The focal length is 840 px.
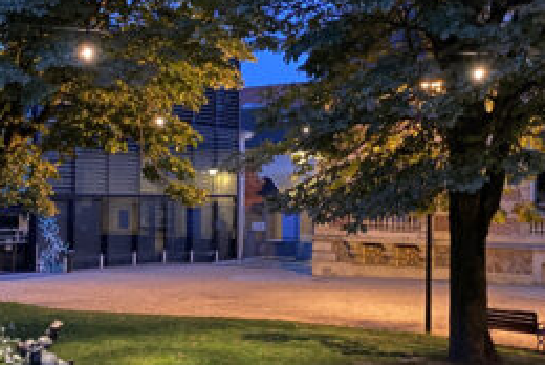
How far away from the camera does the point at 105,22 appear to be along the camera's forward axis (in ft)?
61.3

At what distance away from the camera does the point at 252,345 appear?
14.9 meters

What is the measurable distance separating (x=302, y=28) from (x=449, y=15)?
3.04 m

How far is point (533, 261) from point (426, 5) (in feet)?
68.4

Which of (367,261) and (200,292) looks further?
(367,261)

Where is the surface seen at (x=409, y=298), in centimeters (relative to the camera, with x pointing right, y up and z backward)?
(415, -351, -2499)

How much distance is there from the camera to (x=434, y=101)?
931cm

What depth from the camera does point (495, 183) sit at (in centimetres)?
1221

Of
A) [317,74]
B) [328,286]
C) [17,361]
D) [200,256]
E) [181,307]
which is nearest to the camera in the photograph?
[17,361]

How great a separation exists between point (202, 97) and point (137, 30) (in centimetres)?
393

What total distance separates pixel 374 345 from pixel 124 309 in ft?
28.6

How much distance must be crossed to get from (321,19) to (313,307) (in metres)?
12.2

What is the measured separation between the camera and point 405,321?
65.5 feet

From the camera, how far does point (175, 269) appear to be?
114 feet

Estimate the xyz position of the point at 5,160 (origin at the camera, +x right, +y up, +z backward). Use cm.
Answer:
(-592, 49, -1921)

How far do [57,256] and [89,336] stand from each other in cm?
1833

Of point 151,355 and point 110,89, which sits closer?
point 151,355

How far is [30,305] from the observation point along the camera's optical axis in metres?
20.5

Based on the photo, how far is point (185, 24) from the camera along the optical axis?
15.2 meters

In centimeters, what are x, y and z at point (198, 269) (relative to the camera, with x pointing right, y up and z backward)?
(-305, -362, -3516)

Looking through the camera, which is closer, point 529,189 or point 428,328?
point 428,328

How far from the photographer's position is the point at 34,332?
1572 cm

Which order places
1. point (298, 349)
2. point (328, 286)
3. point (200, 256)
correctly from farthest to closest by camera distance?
point (200, 256) → point (328, 286) → point (298, 349)
